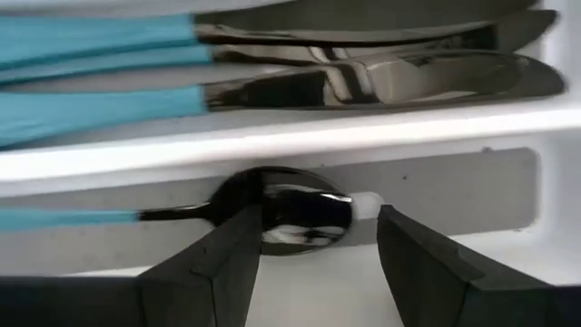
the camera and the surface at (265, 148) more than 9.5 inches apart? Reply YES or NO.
NO
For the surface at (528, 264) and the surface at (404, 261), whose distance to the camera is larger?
the surface at (528, 264)
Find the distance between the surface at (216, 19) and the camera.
about 3.9 inches
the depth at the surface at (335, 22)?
about 3.9 inches
